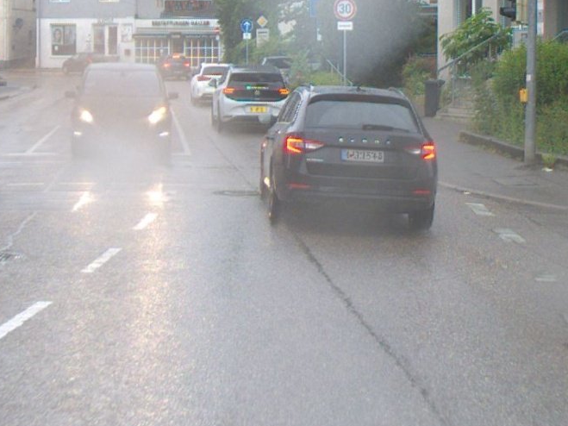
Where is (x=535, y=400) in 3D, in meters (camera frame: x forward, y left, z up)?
(7.14, -1.28, -0.91)

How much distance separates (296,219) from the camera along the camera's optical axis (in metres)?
14.2

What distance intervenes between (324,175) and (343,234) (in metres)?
0.61

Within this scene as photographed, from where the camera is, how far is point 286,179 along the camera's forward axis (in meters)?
14.0

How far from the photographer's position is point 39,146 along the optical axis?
2712 cm

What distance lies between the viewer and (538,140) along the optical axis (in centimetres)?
2403

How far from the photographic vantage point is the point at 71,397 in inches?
272

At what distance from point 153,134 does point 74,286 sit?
1456cm

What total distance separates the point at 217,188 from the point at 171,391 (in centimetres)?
1161

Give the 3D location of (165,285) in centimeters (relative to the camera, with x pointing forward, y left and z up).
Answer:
(1055, 88, -51)

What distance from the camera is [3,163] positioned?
22.7 meters

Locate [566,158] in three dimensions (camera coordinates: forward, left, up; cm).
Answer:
(2244, -459, 84)

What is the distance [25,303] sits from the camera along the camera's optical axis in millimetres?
9650

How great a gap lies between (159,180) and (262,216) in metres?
4.49

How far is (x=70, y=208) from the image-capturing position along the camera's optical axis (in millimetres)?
15895

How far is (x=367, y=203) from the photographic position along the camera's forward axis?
45.9ft
